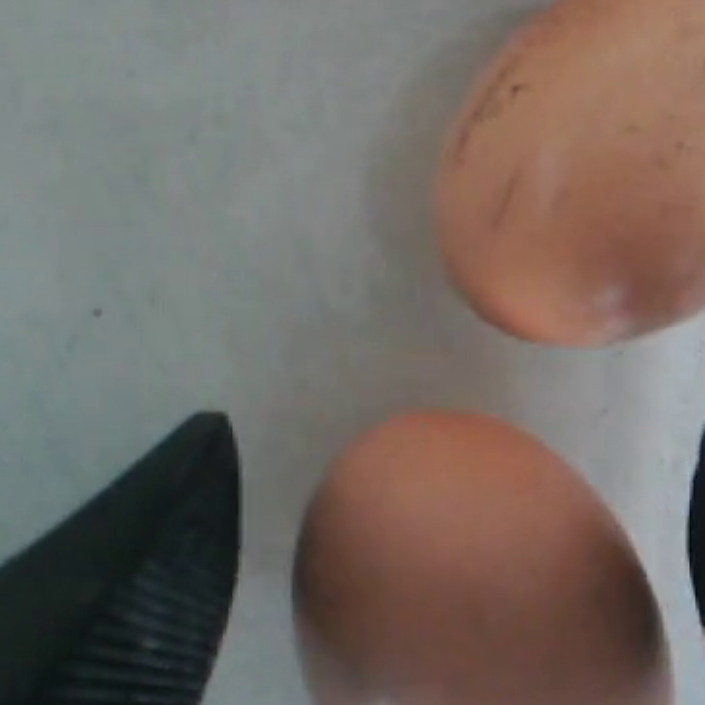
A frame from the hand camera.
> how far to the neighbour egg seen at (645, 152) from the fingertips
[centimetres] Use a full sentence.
Distance from the claw tips to the neighbour egg seen at (645, 152) is estimated at 4.7 cm.
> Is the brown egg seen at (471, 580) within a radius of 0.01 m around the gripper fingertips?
No.
